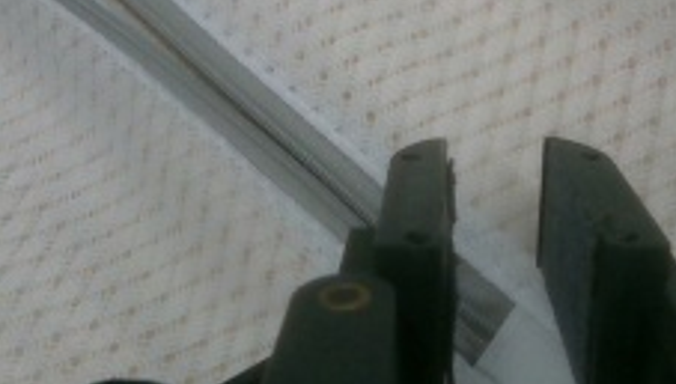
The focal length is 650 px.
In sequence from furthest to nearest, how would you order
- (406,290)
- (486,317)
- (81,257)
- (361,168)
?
1. (81,257)
2. (361,168)
3. (486,317)
4. (406,290)

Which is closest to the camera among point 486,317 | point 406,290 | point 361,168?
point 406,290

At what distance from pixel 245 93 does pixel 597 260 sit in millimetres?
111

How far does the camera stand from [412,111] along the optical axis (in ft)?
0.485

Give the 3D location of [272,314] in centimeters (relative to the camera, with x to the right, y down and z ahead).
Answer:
(-1.3, 2.5, 14.1)

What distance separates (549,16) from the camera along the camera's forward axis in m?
0.143

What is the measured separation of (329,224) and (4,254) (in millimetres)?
90

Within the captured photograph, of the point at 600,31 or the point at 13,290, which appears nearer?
the point at 600,31

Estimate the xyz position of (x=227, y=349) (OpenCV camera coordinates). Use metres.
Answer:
(-0.022, 0.033, 0.143)

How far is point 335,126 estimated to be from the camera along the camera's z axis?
0.496ft

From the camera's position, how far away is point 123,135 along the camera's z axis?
6.89 inches

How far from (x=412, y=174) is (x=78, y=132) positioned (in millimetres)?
119

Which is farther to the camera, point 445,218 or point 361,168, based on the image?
point 361,168

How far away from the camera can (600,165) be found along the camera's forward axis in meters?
0.088

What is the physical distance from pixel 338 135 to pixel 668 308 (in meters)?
0.095

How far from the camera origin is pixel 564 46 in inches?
5.53

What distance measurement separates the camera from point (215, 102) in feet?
0.544

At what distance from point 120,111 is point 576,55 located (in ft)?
0.379

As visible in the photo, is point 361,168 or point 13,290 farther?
point 13,290

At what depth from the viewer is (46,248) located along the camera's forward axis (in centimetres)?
17.5

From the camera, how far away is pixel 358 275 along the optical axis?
7.5 cm

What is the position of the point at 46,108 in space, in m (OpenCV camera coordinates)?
(-0.078, -0.023, 0.187)
